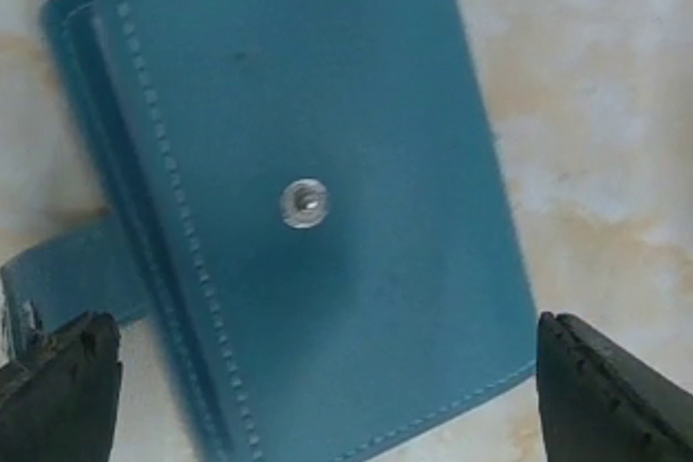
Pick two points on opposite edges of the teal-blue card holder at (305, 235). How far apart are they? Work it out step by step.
Actual span ≈ 9.7 cm
Opposite edges: (6, 268), (493, 149)
Span in pixels = √((493 − 6)² + (268 − 149)²) = 501 px
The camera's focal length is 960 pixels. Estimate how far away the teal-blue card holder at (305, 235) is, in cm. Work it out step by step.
Distance = focal length × actual span / span in pixels = 960 × 9.7 / 501 = 18.6 cm
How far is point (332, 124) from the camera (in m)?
0.18
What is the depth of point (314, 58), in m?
0.17
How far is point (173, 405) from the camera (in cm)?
19.0
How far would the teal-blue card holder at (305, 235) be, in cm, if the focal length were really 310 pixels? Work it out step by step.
Distance = focal length × actual span / span in pixels = 310 × 9.7 / 501 = 6.0 cm
